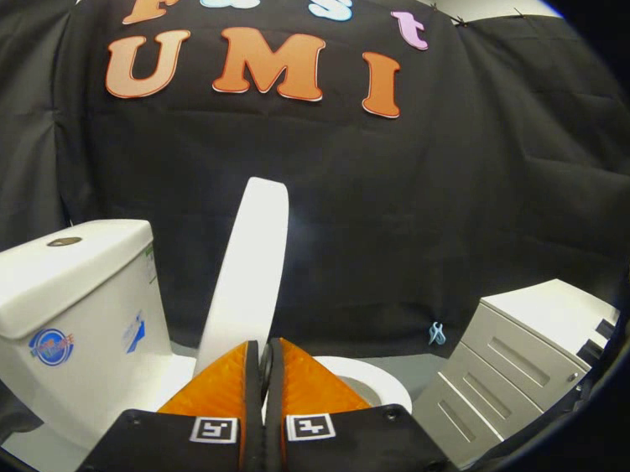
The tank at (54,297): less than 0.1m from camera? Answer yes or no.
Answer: No.
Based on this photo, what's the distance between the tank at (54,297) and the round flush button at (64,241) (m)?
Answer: 0.138m.
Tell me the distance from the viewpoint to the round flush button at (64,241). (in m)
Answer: 0.242m.
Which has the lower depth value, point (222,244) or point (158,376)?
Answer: Point (158,376).
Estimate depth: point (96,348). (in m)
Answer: 0.217m.
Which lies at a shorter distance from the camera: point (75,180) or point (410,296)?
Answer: Point (75,180).
